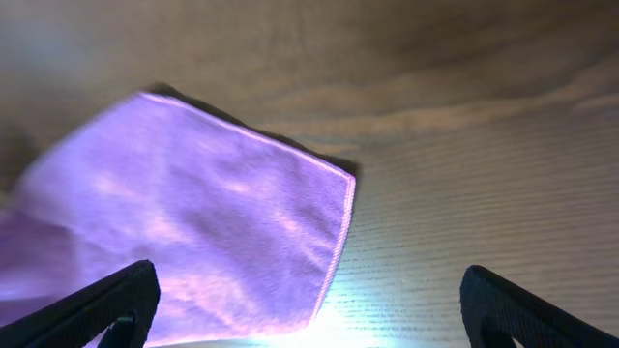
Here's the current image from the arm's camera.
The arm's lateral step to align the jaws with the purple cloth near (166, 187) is 12.3 centimeters left.
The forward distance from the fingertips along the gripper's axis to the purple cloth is 17.0 centimeters.
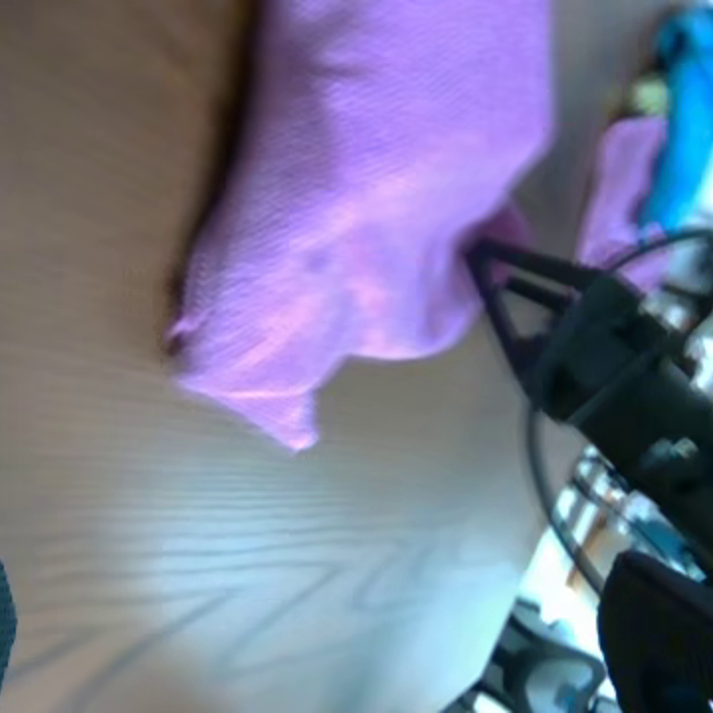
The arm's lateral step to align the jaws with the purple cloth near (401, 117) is 3.5 centimeters right.
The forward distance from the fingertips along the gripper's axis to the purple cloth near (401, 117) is 15.3 centimeters.
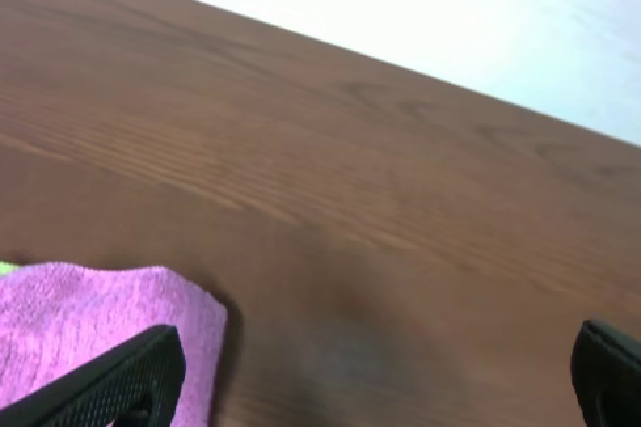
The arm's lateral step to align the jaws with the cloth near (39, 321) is 17.8 centimeters left.
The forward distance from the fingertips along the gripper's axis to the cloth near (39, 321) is 10.2 centimeters.
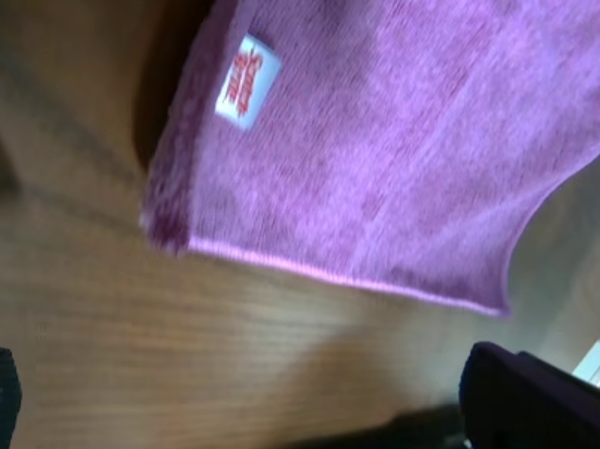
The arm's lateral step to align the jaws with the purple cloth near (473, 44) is 9.6 centimeters right.
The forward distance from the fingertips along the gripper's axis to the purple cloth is 12.6 centimeters.
